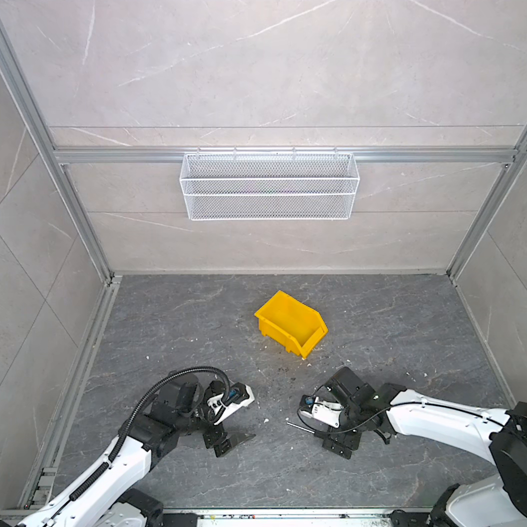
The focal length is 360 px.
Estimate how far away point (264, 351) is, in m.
1.04
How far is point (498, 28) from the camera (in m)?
0.76
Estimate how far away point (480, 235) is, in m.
1.12
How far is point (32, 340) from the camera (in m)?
0.87
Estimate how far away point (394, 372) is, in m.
1.00
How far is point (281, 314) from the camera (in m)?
1.09
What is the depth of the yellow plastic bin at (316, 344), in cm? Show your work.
Opposite edges: (303, 359), (329, 328)
Physical size ≈ 12.0 cm
Apparent size = √((329 - 303)² + (359 - 328)²) = 40 px
Depth = focal length · physical size / apparent size = 360 · 12.0 / 40 = 108.0 cm
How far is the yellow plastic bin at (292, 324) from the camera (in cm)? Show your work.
Opposite edges: (262, 306), (321, 341)
Physical size ≈ 19.5 cm
Apparent size = √((321 - 262)² + (341 - 306)²) = 69 px
Depth = focal length · physical size / apparent size = 360 · 19.5 / 69 = 101.7 cm
